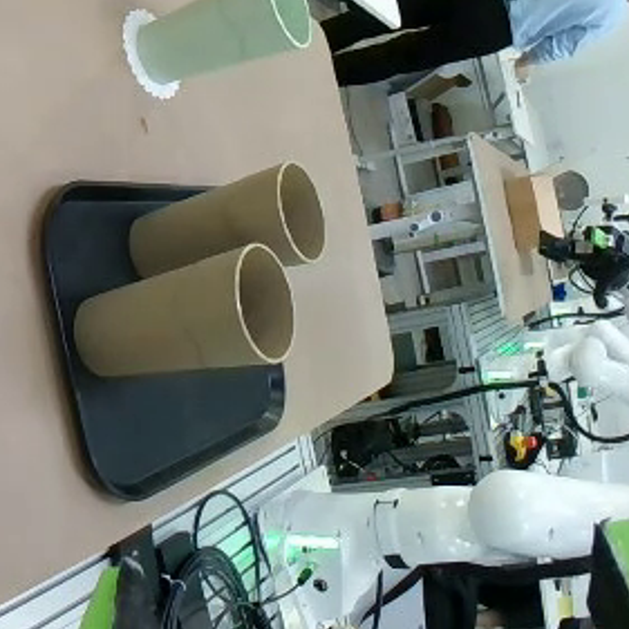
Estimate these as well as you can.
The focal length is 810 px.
- What's the actual width across the tan cup @ (216, 312)? Report lengths in inches.
- About 2.9 in, judging by the image.
- For the tan cup @ (216, 312) and the black tray @ (151, 428), which is farther from the camera?
- My answer is the black tray.
- So how far away from us is the mint cup @ (256, 19) in this picture? Report lengths in inches.
- I'd estimate 27.3 in.
- How long is the tan cup @ (216, 312) please? Report lengths in inches.
- I'd guess 6.8 in.
